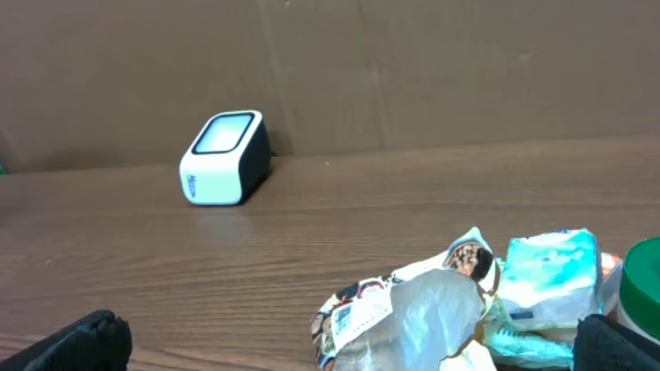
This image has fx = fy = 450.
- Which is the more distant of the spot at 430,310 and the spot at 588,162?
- the spot at 588,162
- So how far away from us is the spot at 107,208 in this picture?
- about 66.9 cm
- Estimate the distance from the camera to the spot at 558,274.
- about 23.9 cm
